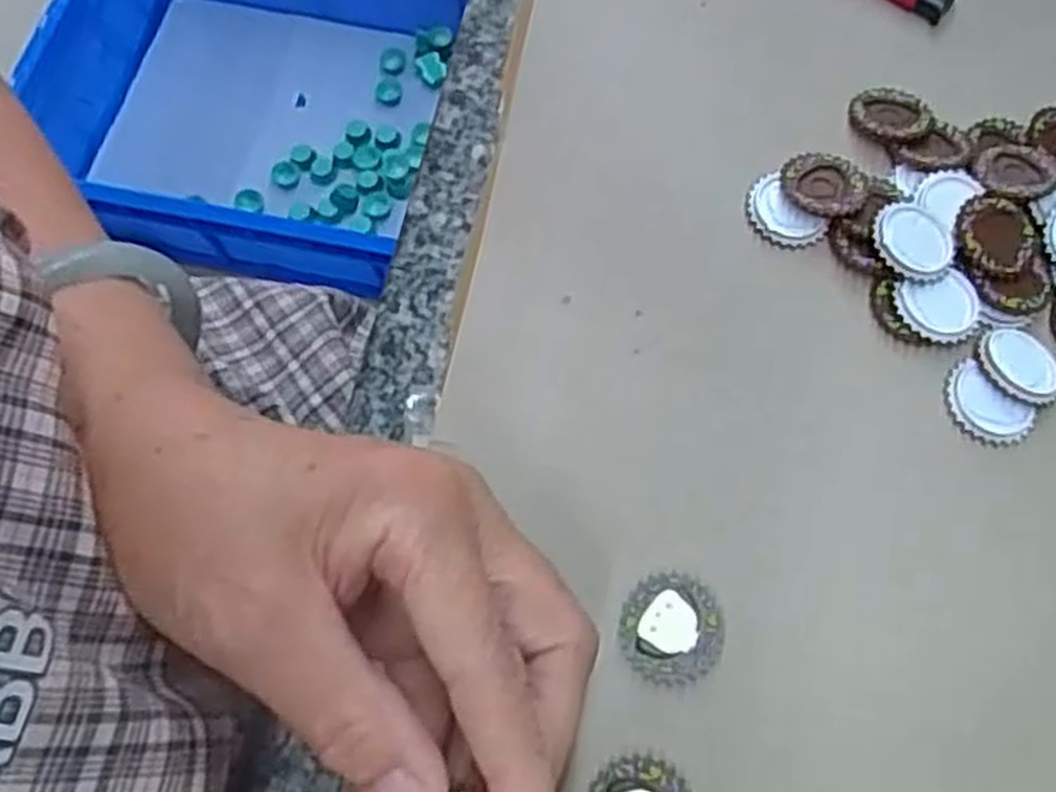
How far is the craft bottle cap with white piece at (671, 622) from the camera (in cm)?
27.0
